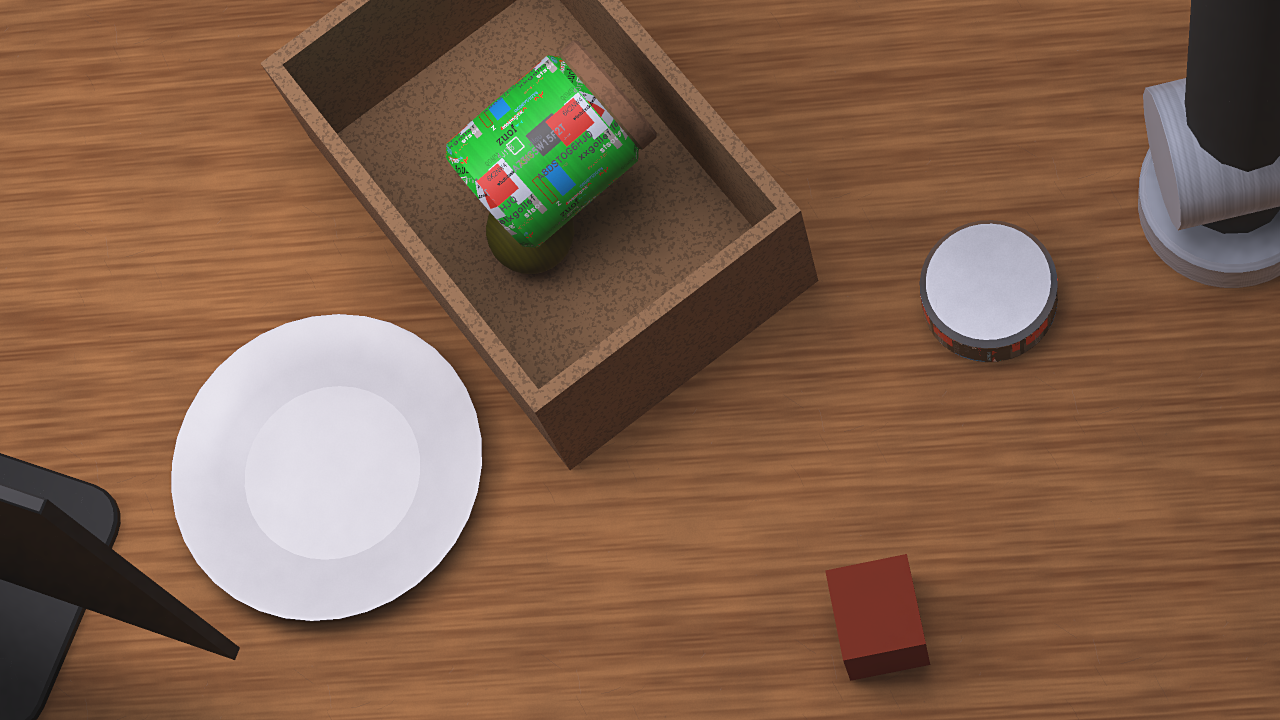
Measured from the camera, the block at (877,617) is 157 cm away.
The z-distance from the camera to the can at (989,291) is 165 cm.
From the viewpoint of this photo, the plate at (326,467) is 171 cm away.
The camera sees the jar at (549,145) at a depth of 161 cm.
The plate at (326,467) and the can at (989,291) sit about 44 cm from each other.
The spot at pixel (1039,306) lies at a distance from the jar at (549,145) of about 32 cm.
